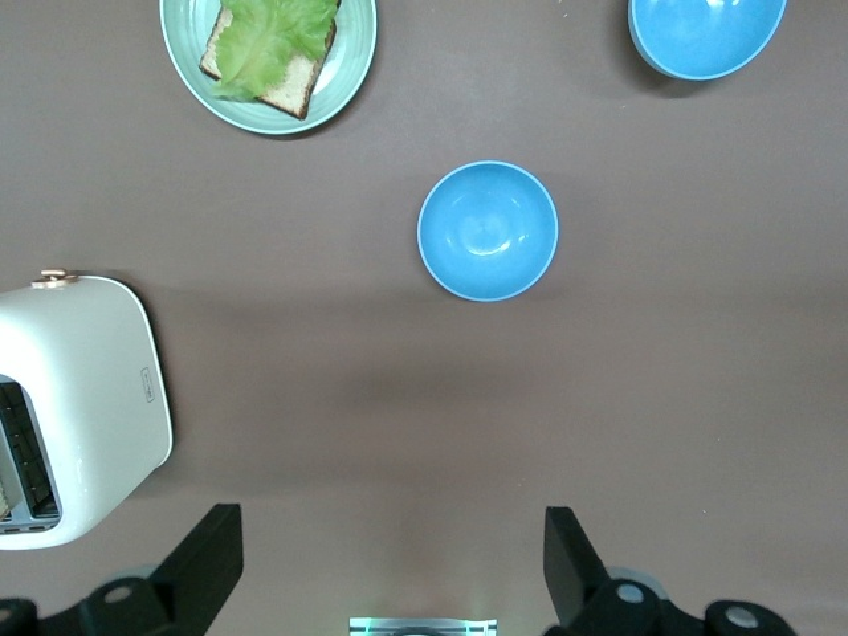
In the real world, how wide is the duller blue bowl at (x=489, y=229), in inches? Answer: Probably around 5 inches.
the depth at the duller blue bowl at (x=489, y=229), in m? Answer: Looks like 0.53 metres.
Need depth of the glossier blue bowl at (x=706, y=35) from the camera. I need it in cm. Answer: It's roughly 48 centimetres from the lens.
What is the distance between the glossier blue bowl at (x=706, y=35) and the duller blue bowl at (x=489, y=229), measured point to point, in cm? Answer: Close to 27 centimetres.
